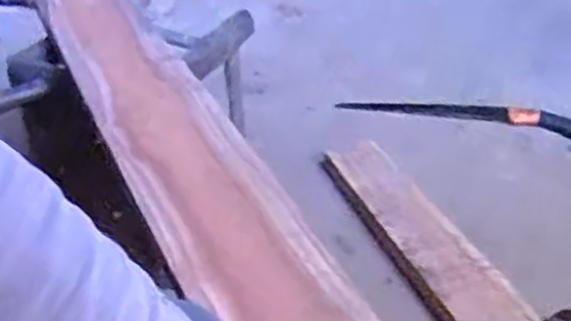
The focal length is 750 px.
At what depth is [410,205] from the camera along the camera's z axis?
4.233 ft

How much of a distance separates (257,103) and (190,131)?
2.783 feet

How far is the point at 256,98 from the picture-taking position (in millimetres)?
1651

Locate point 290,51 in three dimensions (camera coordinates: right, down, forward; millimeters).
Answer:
(11, -246, 1699)

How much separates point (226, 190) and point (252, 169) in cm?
3.7

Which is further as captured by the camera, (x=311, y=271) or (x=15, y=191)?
(x=311, y=271)

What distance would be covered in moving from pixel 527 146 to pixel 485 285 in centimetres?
45.3

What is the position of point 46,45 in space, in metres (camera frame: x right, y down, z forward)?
(-0.346, -0.167, 1.071)

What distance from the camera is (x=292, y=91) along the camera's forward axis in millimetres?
1646

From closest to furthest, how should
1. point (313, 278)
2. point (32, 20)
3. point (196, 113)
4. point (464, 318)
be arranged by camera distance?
point (313, 278) < point (196, 113) < point (464, 318) < point (32, 20)

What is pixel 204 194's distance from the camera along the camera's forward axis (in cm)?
73.0

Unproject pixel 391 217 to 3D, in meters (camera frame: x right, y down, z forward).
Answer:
(0.183, 0.098, 1.299)

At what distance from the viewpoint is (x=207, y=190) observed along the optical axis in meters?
0.73

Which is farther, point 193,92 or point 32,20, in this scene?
point 32,20

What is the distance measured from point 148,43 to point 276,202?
38.1 cm

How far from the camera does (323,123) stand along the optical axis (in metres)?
1.61

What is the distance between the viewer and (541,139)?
1.48m

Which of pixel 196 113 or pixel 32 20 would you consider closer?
pixel 196 113

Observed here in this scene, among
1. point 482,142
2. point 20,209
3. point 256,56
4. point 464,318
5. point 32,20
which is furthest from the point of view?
point 32,20

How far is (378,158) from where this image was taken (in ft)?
4.54

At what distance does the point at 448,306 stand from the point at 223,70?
1.571 ft

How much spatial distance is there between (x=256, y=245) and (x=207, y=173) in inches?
4.86

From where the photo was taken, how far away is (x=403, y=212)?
4.244 ft
